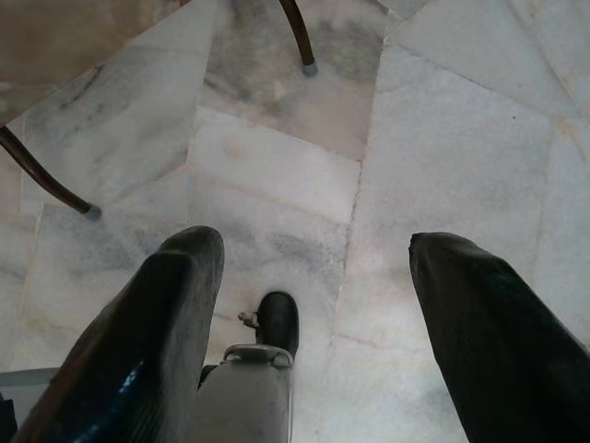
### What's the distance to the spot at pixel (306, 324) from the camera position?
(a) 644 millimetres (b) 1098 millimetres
a

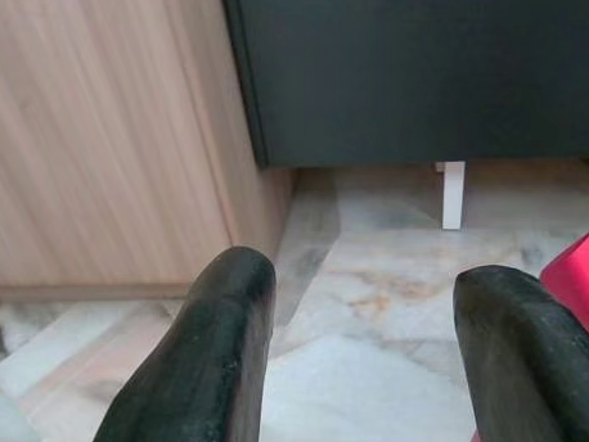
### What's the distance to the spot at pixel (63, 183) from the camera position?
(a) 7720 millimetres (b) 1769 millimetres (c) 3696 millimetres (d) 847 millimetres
d

